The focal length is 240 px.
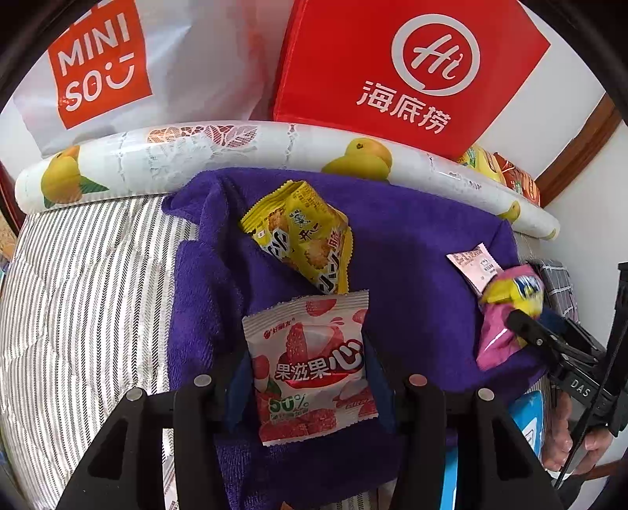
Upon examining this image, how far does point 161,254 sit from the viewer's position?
0.152 m

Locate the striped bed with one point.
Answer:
[79, 294]

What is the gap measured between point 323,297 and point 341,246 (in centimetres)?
5.7

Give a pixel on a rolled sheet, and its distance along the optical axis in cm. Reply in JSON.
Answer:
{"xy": [157, 157], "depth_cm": 12.5}

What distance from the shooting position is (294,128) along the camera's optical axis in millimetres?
144

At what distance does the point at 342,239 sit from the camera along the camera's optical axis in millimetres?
163

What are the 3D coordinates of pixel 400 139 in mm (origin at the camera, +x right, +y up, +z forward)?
(90, 133, 201)

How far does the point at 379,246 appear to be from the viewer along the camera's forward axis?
0.651 ft

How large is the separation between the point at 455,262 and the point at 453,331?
0.069 m

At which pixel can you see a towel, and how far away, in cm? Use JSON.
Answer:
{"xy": [412, 275], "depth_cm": 19.6}

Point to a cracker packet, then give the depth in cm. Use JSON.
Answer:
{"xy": [302, 235], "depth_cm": 13.4}

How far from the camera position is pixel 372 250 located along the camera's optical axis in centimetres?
19.5

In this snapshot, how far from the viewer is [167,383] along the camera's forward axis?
119mm

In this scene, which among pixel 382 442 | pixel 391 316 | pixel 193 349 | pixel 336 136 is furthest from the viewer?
pixel 391 316

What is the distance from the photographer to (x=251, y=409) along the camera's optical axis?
106mm

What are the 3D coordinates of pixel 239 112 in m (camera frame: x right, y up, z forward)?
(-0.062, 0.141, 0.172)

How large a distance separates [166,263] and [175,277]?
46 millimetres

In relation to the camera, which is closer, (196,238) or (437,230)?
(196,238)

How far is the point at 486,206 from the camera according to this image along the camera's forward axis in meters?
0.222

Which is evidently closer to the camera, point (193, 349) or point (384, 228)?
point (193, 349)

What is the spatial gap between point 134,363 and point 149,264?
2.79 inches
